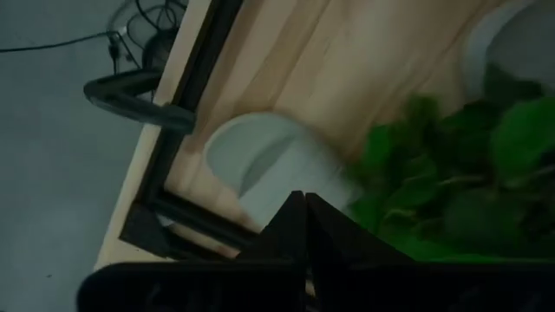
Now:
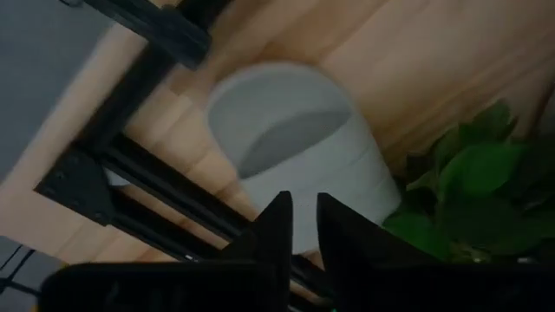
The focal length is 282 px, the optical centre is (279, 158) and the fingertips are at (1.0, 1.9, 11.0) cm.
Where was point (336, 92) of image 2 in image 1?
[287, 123]
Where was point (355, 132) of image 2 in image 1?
[306, 144]
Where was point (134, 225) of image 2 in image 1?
[184, 254]
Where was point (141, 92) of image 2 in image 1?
[167, 159]
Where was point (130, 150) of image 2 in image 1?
[169, 198]
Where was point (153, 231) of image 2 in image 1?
[197, 256]
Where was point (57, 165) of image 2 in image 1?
[128, 219]
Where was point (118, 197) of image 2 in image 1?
[169, 235]
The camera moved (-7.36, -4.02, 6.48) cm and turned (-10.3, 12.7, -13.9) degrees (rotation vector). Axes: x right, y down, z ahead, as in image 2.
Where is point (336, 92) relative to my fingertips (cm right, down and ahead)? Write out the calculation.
In image 1: (287, 123)
Lens distortion: small
Corrected for the turn = (287, 123) rotated by (10.3, -12.7, 13.9) degrees = (238, 64)
Parallax in x = 238 - 336 = -98 px
Pixels from centre = 238 - 279 = -41 px
Depth = (focal length * move right - pixels from centre * move ahead) / parallax = (282 * (-7.36) - (-41) * 6.48) / (-98) = (-2075.52 - (-265.68)) / (-98) = -1809.84 / (-98) = 18.5 cm
Right of the camera = (x - centre x) * depth / focal length = (336 - 279) * 18.5 / 282 = 3.7 cm
Down from the camera = (y - centre y) * depth / focal length = (92 - 158) * 18.5 / 282 = -4.3 cm
Offset = (right, down, depth) - fingertips = (3.7, -4.3, 18.5) - (1.0, 1.9, 11.0) = (2.7, -6.2, 7.5) cm
Between the fingers? no
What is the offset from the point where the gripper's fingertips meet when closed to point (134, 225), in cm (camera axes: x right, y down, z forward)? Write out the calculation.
In image 1: (184, 254)
Lens distortion: small
Corrected for the turn = (184, 254) rotated by (10.3, -12.7, 13.9) degrees = (97, 173)
Parallax in y = 173 - 225 = -52 px
Pixels from centre = 173 - 158 = 15 px
Depth = (focal length * move down - pixels from centre * move ahead) / parallax = (282 * (-4.02) - 15 * 6.48) / (-52) = (-1133.64 - 97.2) / (-52) = -1230.84 / (-52) = 23.7 cm
Right of the camera = (x - centre x) * depth / focal length = (134 - 279) * 23.7 / 282 = -12.2 cm
Down from the camera = (y - centre y) * depth / focal length = (225 - 158) * 23.7 / 282 = 5.6 cm
Offset = (right, down, depth) - fingertips = (-12.2, 5.6, 23.7) - (1.0, 1.9, 11.0) = (-13.2, 3.7, 12.7) cm
Between the fingers? no
